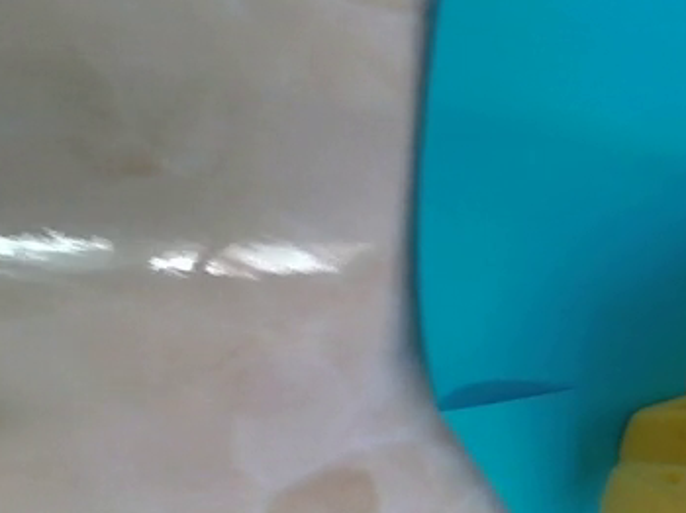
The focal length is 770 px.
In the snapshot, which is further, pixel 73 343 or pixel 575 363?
pixel 575 363

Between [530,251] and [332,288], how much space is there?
1.92 inches

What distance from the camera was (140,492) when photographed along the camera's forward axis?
5.06 inches

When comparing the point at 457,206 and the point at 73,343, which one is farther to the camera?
the point at 457,206

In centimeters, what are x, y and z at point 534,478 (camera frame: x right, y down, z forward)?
(4.5, 5.2, 17.5)

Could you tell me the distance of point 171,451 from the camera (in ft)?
0.43

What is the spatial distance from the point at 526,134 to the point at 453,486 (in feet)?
0.26

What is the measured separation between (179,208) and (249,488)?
5.2 cm

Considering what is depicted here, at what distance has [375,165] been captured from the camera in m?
0.15

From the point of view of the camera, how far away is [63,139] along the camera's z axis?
11.9 cm

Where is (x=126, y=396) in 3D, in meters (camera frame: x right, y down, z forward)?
(-0.035, 0.023, 0.127)

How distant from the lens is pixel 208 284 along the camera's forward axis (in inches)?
5.22

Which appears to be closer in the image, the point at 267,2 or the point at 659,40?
the point at 267,2

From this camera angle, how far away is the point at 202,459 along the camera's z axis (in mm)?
134

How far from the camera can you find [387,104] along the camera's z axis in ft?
0.49

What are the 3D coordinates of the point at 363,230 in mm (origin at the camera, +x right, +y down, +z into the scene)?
(4, -5, 148)

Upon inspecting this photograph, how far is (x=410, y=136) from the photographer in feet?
0.50

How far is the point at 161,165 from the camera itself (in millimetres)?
127

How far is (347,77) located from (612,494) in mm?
100

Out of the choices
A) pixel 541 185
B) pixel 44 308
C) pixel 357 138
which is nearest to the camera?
pixel 44 308

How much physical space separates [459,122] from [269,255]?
1.93 inches

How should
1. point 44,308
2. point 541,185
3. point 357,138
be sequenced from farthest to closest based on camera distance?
point 541,185
point 357,138
point 44,308

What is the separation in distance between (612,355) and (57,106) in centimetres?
13.2
